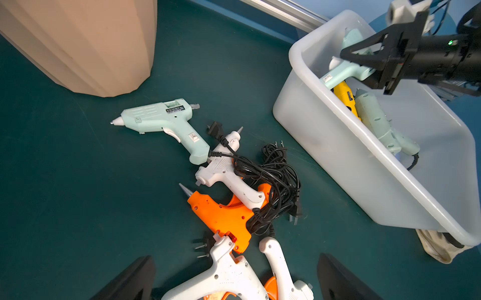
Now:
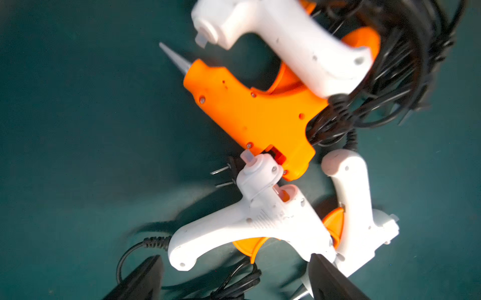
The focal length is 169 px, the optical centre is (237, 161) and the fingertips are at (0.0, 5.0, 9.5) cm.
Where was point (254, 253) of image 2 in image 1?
out of view
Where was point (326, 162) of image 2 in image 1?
[260, 245]
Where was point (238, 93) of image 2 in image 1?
[213, 205]
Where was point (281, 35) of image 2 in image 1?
[231, 185]
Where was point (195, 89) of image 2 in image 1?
[193, 203]
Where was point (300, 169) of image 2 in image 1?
[244, 245]
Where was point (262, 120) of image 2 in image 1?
[224, 218]
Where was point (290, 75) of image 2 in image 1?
[237, 199]
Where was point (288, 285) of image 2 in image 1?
out of view
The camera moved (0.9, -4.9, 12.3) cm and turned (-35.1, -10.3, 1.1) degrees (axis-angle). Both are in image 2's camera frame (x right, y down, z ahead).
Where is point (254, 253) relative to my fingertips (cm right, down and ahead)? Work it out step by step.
In image 1: out of view, so can't triangulate
Depth by eye ~ 13.8 cm
Right of the camera ~ 1.4 cm
Down from the camera ~ 7.0 cm
From the fingertips = (right, down, depth) - fingertips = (1.4, 7.0, 13.8) - (0.0, 5.0, 9.5) = (1.4, 2.0, 4.3) cm
Is that point where the fingertips would close? no
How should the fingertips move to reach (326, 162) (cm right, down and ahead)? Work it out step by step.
In image 1: (260, 245)
Lens distortion: small
With the camera's turn undone = (260, 245) rotated by (35.1, 10.3, -1.1) degrees = (290, 135)
Disparity in x = 290 - 326 = -36 px
Pixels from centre = 290 - 237 = 53 px
Depth = (focal length * move right - pixels from centre * move ahead) / disparity = (169 * 0.9 - 53 * 12.3) / (-36) = (152.1 - 651.9) / (-36) = -499.8 / (-36) = 13.9 cm
Right of the camera = (x - centre x) * depth / focal length = (326 - 237) * 13.9 / 169 = 7.3 cm
Down from the camera = (y - centre y) * depth / focal length = (162 - 161) * 13.9 / 169 = 0.1 cm
From the fingertips = (right, down, depth) - fingertips = (7.3, 0.1, 13.9) - (0.0, 5.0, 9.5) = (7.3, -4.9, 4.4) cm
Is that point where the fingertips would close? no
